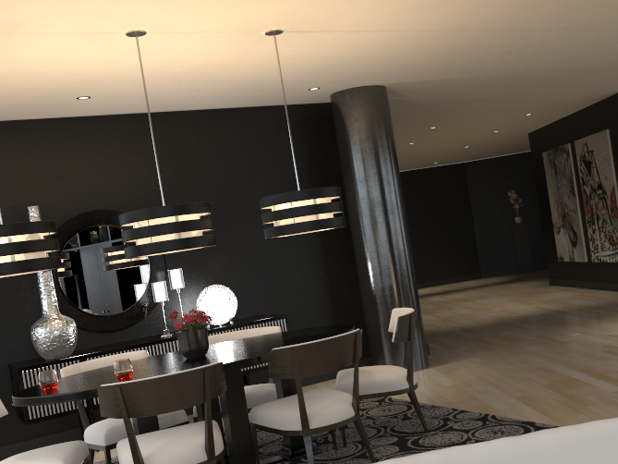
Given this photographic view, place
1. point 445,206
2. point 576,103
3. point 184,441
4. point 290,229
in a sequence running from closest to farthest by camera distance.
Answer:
point 184,441 → point 290,229 → point 576,103 → point 445,206

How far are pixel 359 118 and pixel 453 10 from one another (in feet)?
7.56

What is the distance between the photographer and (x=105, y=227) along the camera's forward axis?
720 centimetres

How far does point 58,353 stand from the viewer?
6.48 metres

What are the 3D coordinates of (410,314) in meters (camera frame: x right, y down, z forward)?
(0.65, 0.53, 5.20)

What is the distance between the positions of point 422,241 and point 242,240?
11417mm

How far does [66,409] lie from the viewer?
636 centimetres

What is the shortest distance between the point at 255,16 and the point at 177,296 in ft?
10.5

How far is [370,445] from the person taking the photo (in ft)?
16.7

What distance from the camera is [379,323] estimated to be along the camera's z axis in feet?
25.2

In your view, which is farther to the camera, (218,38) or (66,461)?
(218,38)

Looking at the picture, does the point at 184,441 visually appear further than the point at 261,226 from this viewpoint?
No

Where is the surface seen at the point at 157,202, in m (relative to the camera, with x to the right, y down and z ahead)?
(-1.35, -0.26, 7.43)

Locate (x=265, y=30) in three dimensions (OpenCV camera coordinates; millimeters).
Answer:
(-273, -1290, 5312)

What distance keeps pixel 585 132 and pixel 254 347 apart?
27.9 feet

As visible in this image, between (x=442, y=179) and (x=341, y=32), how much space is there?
13427mm

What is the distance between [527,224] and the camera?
728 inches

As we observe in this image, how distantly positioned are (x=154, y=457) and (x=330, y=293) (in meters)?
4.11

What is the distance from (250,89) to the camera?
7.09m

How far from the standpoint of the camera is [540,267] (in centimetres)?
1843

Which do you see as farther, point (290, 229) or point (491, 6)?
point (491, 6)

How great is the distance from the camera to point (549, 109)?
11.4 meters

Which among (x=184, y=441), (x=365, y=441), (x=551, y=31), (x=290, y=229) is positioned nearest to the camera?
(x=184, y=441)
